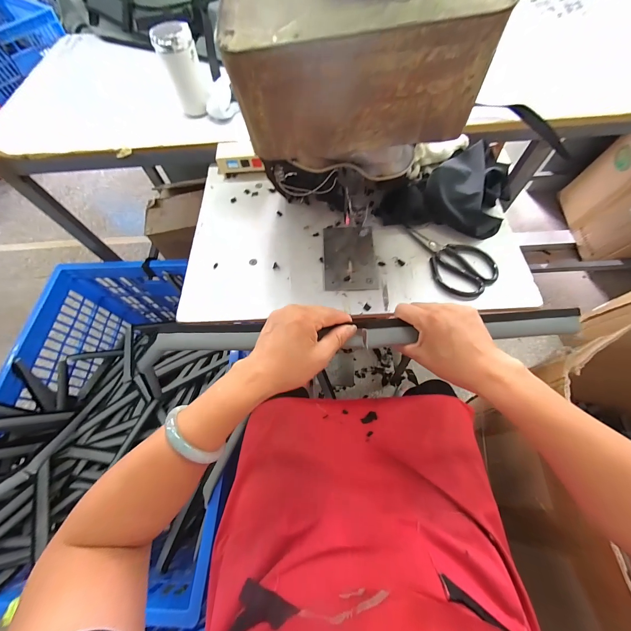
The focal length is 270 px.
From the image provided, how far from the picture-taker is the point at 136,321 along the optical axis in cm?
114.4

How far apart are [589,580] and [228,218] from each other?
83.0cm

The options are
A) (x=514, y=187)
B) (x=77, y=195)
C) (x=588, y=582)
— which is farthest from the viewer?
(x=77, y=195)

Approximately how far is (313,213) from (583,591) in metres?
0.739

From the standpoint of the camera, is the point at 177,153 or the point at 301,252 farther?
the point at 177,153

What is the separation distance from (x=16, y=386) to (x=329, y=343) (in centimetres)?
92.9

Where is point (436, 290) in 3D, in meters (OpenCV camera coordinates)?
(0.205, -0.042, 0.458)

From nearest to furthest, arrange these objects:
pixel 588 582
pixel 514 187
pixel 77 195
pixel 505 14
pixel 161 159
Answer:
pixel 505 14 < pixel 588 582 < pixel 514 187 < pixel 161 159 < pixel 77 195

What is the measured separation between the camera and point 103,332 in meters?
1.005

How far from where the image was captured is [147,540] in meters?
0.242

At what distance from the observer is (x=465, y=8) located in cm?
21.1

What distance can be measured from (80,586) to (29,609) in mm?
38

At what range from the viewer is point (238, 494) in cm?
46.0

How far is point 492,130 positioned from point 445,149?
185 mm

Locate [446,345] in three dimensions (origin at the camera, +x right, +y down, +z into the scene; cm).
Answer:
(13.6, 3.1, 28.2)

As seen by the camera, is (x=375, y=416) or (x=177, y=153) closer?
(x=375, y=416)

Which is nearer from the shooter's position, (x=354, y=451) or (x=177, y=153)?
(x=354, y=451)

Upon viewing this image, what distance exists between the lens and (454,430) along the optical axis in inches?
20.25

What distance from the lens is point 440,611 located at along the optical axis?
10.53 inches

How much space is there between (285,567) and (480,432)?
21.46 inches

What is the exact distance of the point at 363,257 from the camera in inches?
19.36

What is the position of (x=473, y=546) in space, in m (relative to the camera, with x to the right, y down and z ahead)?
(0.219, 0.320, 0.376)

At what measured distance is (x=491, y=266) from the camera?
0.461 meters
